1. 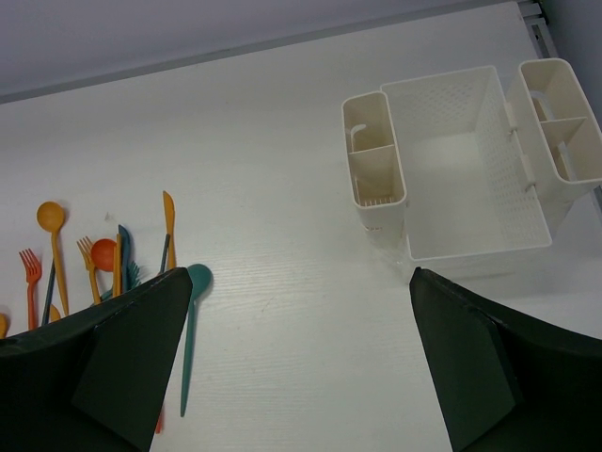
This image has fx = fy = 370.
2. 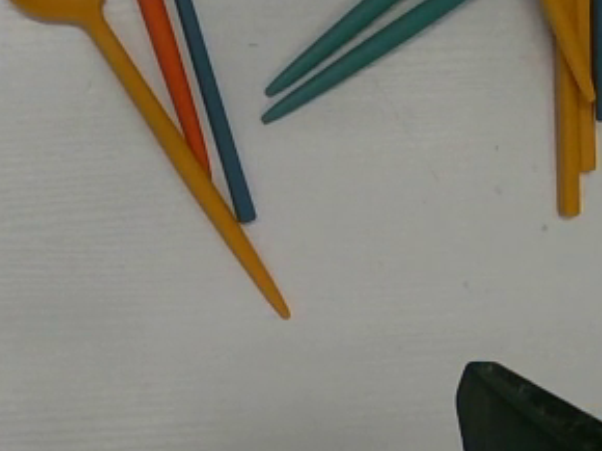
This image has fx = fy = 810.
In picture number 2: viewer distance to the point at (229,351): 31.0 cm.
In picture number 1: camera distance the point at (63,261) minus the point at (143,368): 41.0 cm.
